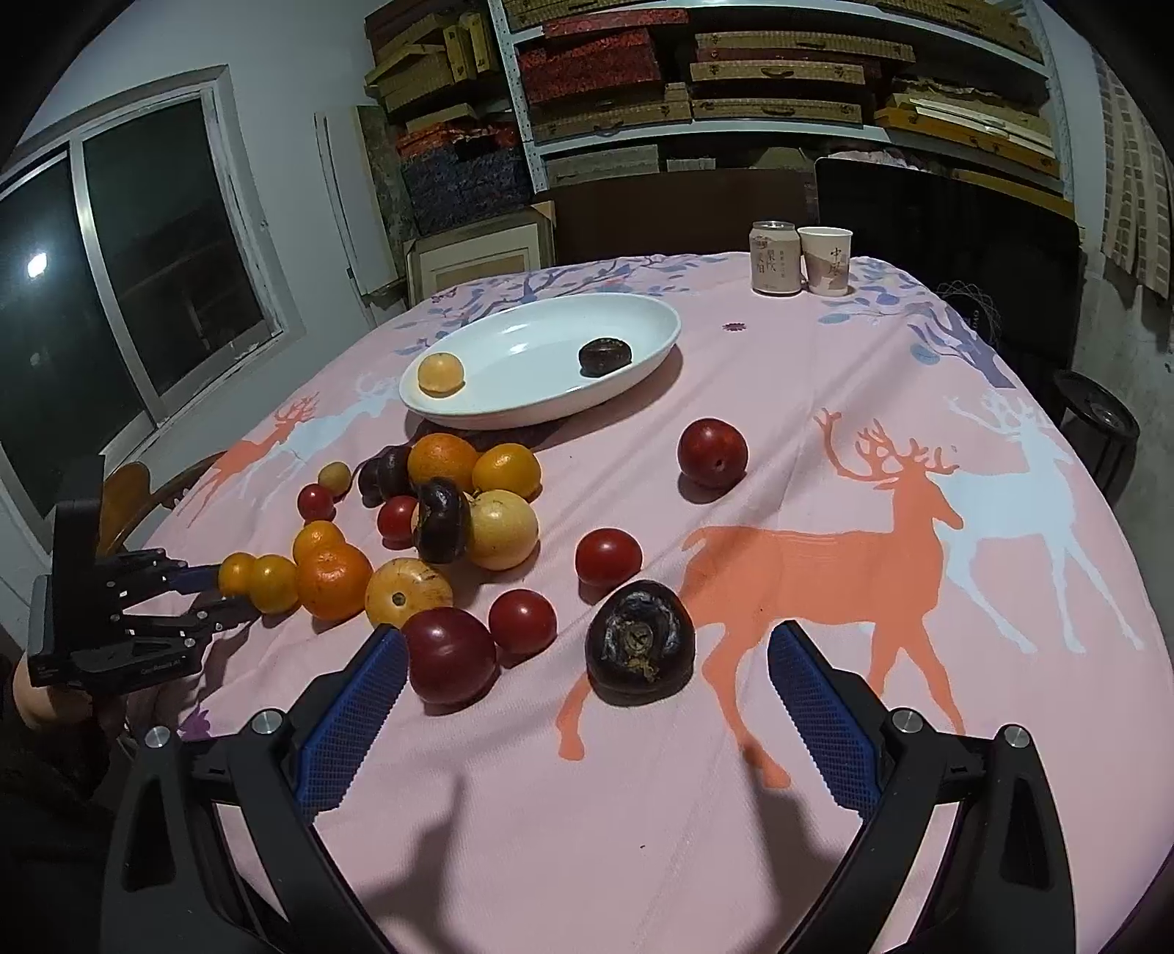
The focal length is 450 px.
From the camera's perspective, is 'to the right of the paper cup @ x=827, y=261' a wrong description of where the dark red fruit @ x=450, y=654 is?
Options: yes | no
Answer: yes
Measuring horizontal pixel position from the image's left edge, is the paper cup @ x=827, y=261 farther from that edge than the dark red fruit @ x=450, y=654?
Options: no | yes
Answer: yes
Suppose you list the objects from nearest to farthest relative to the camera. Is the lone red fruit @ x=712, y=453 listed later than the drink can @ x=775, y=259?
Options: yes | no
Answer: no
